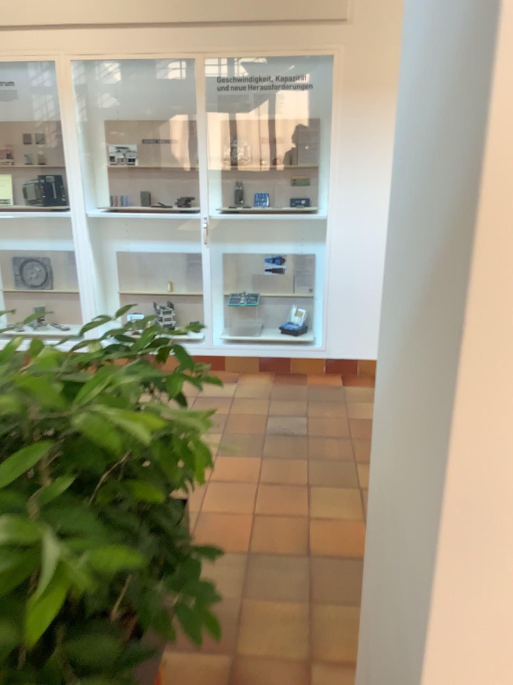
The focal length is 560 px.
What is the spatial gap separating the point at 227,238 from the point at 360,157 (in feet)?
3.82

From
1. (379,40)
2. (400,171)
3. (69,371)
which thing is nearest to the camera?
(400,171)

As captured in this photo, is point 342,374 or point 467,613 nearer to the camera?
point 467,613

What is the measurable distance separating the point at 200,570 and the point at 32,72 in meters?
3.65

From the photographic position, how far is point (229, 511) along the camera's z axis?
2.57 meters

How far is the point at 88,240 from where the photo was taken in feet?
14.2

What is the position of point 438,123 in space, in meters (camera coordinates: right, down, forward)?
(0.23, -0.26, 0.70)

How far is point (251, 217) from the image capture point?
158 inches

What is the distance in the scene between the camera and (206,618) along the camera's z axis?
3.45 feet

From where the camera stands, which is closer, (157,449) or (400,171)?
(400,171)

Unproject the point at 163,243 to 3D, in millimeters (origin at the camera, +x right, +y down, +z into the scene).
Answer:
(-715, -707, 4359)

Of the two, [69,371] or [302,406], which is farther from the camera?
[302,406]

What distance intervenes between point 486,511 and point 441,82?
515mm

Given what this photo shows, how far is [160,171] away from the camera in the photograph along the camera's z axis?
417 centimetres

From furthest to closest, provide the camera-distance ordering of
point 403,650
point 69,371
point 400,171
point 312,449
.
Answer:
point 312,449 > point 69,371 > point 400,171 > point 403,650

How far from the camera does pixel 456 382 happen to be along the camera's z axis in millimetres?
603

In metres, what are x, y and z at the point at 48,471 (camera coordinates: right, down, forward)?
(-0.35, 0.23, 0.94)

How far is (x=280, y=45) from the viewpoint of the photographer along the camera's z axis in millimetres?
3514

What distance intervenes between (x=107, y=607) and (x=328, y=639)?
1.10 m

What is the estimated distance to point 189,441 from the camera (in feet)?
3.74

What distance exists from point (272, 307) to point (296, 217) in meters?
0.76

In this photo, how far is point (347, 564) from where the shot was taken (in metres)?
2.22

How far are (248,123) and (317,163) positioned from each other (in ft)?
1.90
